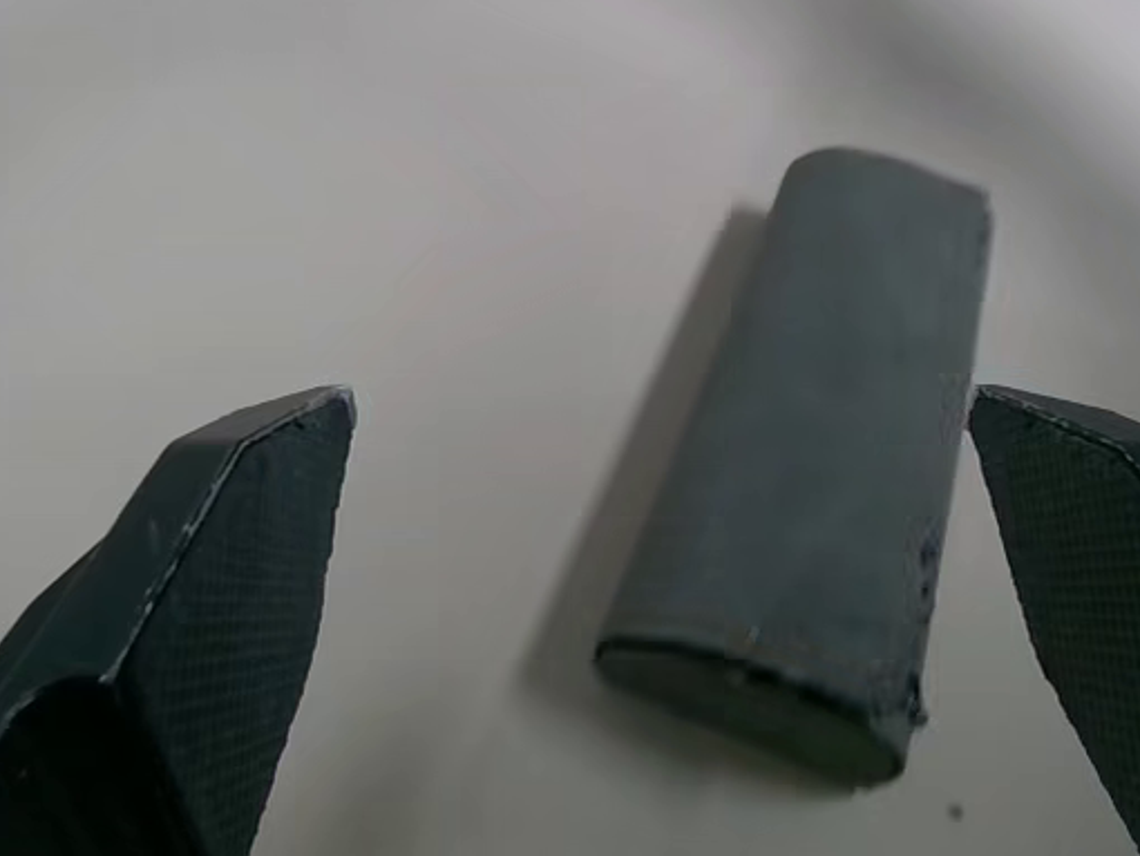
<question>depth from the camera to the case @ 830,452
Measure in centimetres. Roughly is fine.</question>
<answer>17 cm from the camera.</answer>
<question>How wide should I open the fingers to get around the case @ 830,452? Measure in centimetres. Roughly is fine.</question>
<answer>Approximately 5 cm.</answer>
